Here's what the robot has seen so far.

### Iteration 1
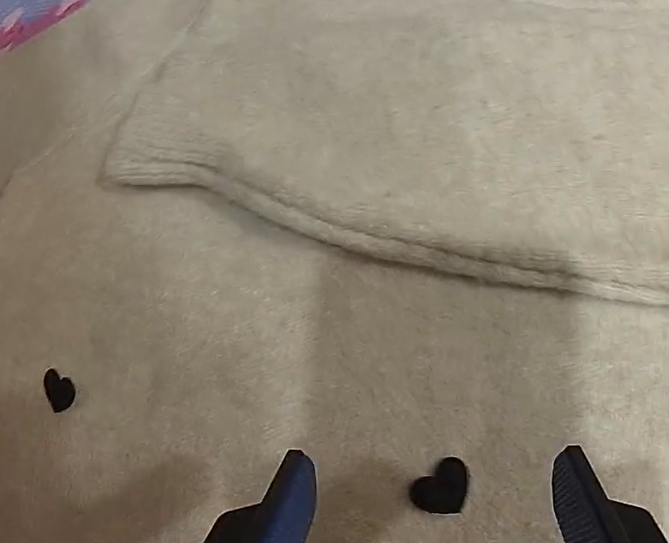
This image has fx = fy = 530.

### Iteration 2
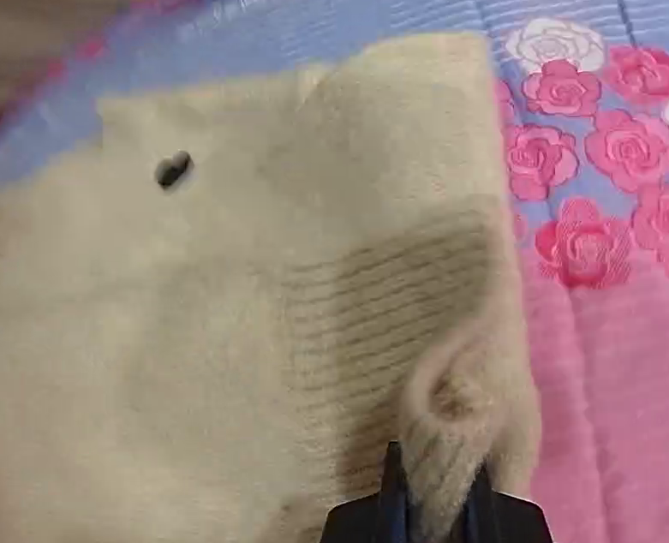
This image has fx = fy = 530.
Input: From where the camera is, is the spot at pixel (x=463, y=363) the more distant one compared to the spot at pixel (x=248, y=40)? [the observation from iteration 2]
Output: Nope
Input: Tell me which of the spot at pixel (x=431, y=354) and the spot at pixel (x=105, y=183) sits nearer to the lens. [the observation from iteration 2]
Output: spot at pixel (x=431, y=354)
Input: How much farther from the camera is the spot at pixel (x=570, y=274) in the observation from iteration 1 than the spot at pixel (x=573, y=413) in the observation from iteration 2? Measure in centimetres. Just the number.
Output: 4.3
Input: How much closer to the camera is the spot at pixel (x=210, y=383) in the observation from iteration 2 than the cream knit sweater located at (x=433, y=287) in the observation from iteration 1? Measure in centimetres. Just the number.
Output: 3.5
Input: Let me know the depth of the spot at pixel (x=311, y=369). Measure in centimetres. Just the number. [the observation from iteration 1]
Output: 18.4
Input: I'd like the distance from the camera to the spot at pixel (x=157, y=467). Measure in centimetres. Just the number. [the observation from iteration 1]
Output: 18.1
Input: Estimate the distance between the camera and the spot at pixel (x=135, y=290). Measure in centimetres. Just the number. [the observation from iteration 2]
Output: 19.4
